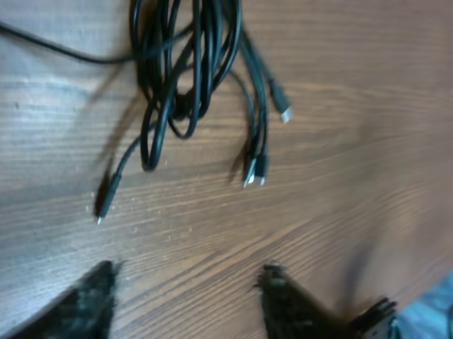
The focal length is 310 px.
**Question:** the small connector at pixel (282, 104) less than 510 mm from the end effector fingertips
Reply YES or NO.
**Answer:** YES

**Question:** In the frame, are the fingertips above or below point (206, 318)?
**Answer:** above

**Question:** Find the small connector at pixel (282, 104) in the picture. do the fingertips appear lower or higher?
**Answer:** lower

